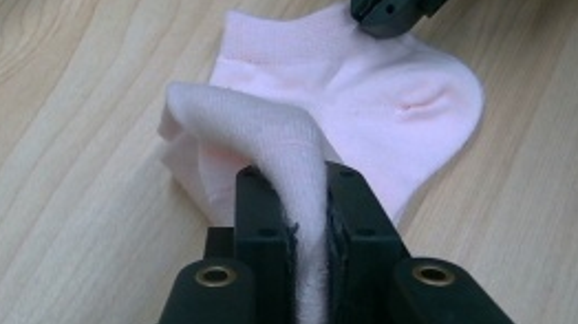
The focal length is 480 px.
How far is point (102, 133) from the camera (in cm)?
17.1
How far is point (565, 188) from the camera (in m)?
0.17
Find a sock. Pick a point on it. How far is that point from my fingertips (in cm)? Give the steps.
Where the fingertips would meet: at (303, 218), depth: about 11.2 cm
Sock: at (391, 98), depth: about 17.7 cm
Forward = object depth - fingertip depth = 17.7 - 11.2 = 6.5 cm
Right of the fingertips: about 3.8 cm
Down from the fingertips: about -4.3 cm
Straight-line distance = sqrt(forward^2 + right^2 + down^2) = sqrt(6.5^2 + 3.8^2 + (-4.3)^2) = 8.7 cm
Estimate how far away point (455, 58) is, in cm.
18.9
